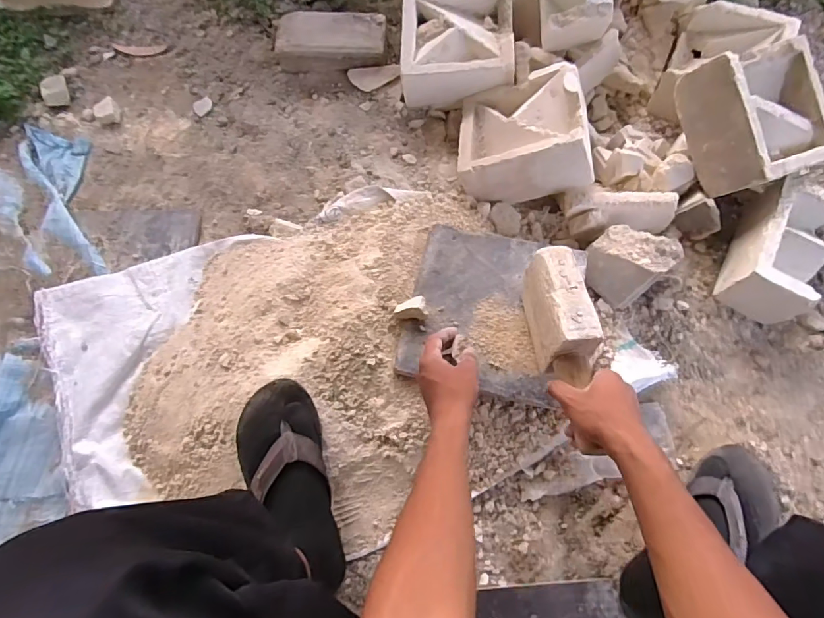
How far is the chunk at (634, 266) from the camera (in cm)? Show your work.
Opposite edges: (605, 302), (674, 238)
True size ≈ 14.6 cm
Apparent size = √((674 − 605)² + (302 − 238)²) = 94 px
Focal length ≈ 470 px
Depth = focal length × true size / apparent size = 470 × 14.6 / 94 = 73.0 cm
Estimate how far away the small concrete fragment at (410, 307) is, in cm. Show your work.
Opposite edges: (393, 312), (428, 312)
True size ≈ 5.0 cm
Apparent size = 428 − 393 = 35 px
Depth = focal length × true size / apparent size = 470 × 5.0 / 35 = 67.1 cm
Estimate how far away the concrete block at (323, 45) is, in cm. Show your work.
Opposite edges: (274, 41), (386, 41)
True size ≈ 22.4 cm
Apparent size = 386 − 274 = 112 px
Depth = focal length × true size / apparent size = 470 × 22.4 / 112 = 94.0 cm
